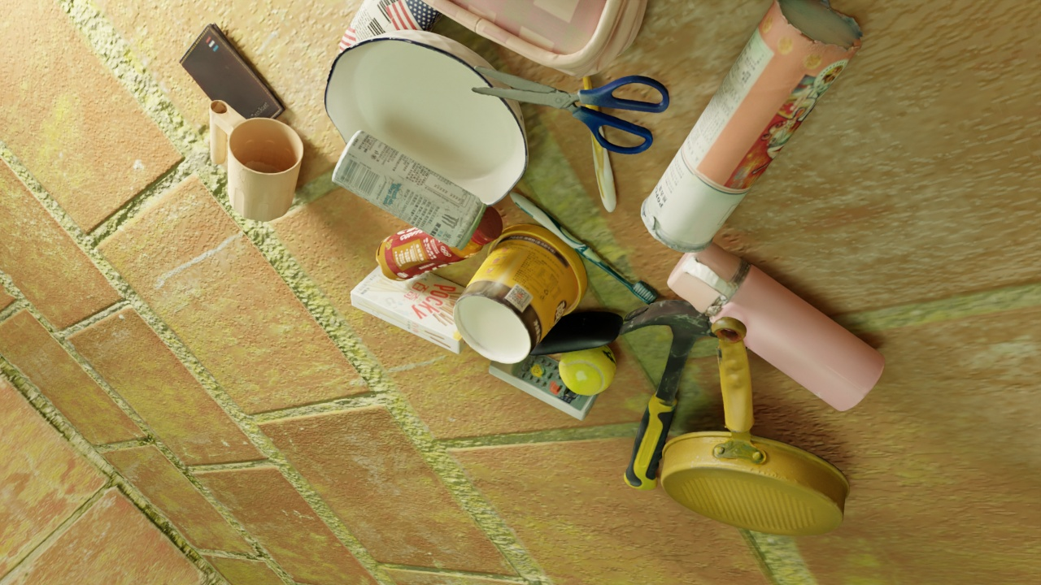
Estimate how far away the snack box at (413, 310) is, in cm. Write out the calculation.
Opposite edges: (350, 292), (460, 343)
True size parallel to the image plane ≈ 14.9 cm
Apparent size = √((460 - 350)² + (343 - 292)²) = 121 px
Focal length ≈ 750 px
Depth = focal length × true size / apparent size = 750 × 14.9 / 121 = 92.4 cm
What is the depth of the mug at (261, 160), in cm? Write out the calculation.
Opposite edges: (213, 100), (282, 215)
True size parallel to the image plane ≈ 16.4 cm
Apparent size = √((282 - 213)² + (215 - 100)²) = 134 px
Depth = focal length × true size / apparent size = 750 × 16.4 / 134 = 91.8 cm
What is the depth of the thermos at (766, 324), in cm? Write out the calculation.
Opposite edges: (681, 257), (872, 389)
True size parallel to the image plane ≈ 21.0 cm
Apparent size = √((872 - 681)² + (389 - 257)²) = 232 px
Depth = focal length × true size / apparent size = 750 × 21.0 / 232 = 67.9 cm
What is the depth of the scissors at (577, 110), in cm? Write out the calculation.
Opposite edges: (471, 89), (669, 100)
True size parallel to the image plane ≈ 17.2 cm
Apparent size = √((669 - 471)² + (100 - 89)²) = 198 px
Depth = focal length × true size / apparent size = 750 × 17.2 / 198 = 65.2 cm
